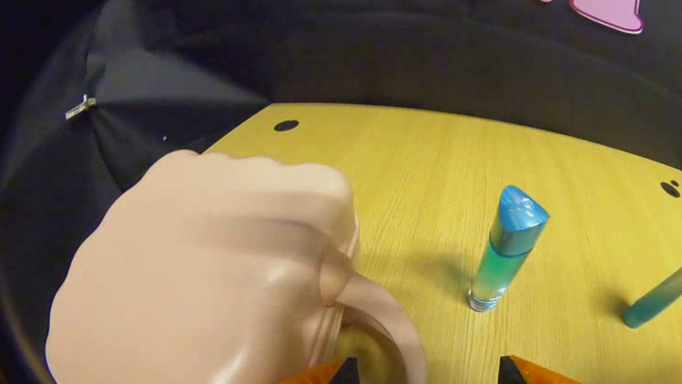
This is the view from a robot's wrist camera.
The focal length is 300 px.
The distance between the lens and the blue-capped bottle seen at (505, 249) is 16.4 centimetres.
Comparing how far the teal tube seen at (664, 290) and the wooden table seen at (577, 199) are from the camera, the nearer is the teal tube.
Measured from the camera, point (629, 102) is 34.8 centimetres away.
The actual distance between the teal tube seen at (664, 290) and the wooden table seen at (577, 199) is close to 24.6 centimetres.
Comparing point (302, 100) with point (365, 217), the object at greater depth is point (302, 100).
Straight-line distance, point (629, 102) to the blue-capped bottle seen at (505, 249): 54.6 centimetres.
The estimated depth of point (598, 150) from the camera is 44.7 centimetres.
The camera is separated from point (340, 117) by 65.7 centimetres.
